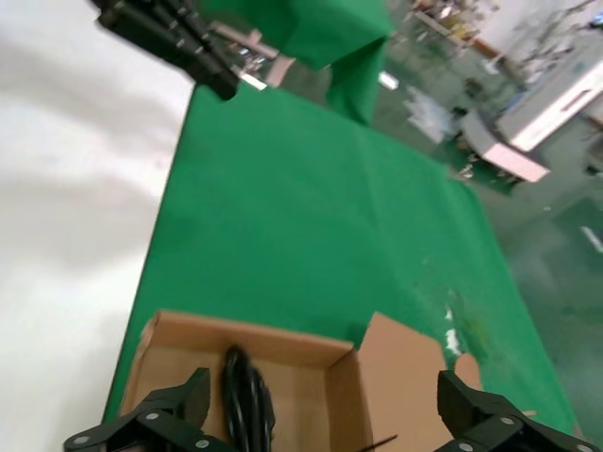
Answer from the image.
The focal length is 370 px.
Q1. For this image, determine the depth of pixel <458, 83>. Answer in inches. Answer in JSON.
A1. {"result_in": 160.8}

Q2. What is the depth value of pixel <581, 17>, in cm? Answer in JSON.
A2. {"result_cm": 396.8}

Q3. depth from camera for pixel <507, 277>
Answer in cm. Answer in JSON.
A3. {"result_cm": 63.0}

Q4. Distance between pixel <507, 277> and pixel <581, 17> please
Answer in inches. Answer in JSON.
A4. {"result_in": 192.5}

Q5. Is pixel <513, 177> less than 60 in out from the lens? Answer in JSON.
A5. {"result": false}

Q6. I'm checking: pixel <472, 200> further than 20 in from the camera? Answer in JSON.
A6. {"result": true}

